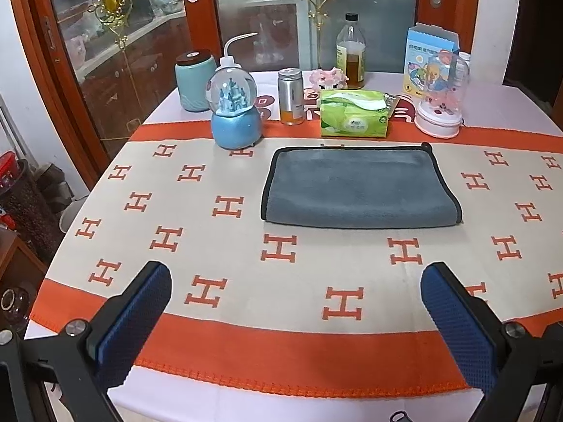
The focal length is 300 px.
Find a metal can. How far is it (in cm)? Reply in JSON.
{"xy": [291, 95], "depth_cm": 59.5}
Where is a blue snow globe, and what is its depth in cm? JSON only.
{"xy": [236, 116], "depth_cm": 53.9}
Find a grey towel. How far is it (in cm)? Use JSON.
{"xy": [357, 188], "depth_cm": 46.6}
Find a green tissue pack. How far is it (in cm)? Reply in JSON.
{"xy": [356, 121], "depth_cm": 55.7}
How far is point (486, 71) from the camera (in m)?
0.794
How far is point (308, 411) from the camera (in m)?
0.243
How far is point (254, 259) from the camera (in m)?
0.393
